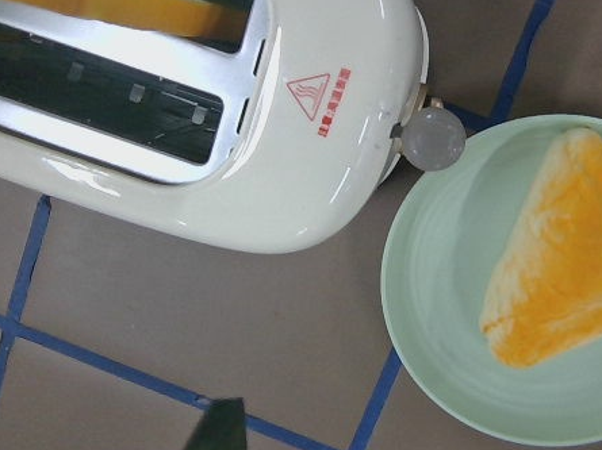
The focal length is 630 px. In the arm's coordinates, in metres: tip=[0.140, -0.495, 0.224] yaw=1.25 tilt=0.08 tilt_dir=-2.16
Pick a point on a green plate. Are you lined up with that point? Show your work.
Green plate: at (453, 225)
Going straight down, the gripper lands at: (434, 244)
Error right in the picture ≈ 0.012 m
Error up in the picture ≈ 0.011 m
Picture right, in the arm's axes = (cos(yaw), sin(yaw)) = (cos(1.25), sin(1.25)) = (0.315, 0.949)
Picture up, in the arm's axes = (-sin(yaw), cos(yaw)) = (-0.949, 0.315)
Move = error right × picture right + error up × picture up = 0.012 × (0.315, 0.949) + 0.011 × (-0.949, 0.315) = (-0.007, 0.015) m
Target = tip + move = (0.140, -0.495) + (-0.007, 0.015) = (0.133, -0.480) m
Length of the move = √((-0.007)² + 0.015²) = 0.017 m
Lined up (within 0.02 m)? 0.017 < 0.02, so yes
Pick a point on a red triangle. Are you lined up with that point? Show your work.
Red triangle: at (309, 89)
Going straight down, the gripper lands at: (434, 244)
Error right in the picture ≈ -0.042 m
Error up in the picture ≈ 0.084 m
Picture right, in the arm's axes = (cos(yaw), sin(yaw)) = (cos(1.25), sin(1.25)) = (0.315, 0.949)
Picture up, in the arm's axes = (-sin(yaw), cos(yaw)) = (-0.949, 0.315)
Move = error right × picture right + error up × picture up = -0.042 × (0.315, 0.949) + 0.084 × (-0.949, 0.315) = (-0.093, -0.013) m
Target = tip + move = (0.140, -0.495) + (-0.093, -0.013) = (0.047, -0.508) m
Length of the move = √((-0.093)² + (-0.013)²) = 0.094 m
Lined up (within 0.02 m)? 0.094 ≥ 0.02, so no
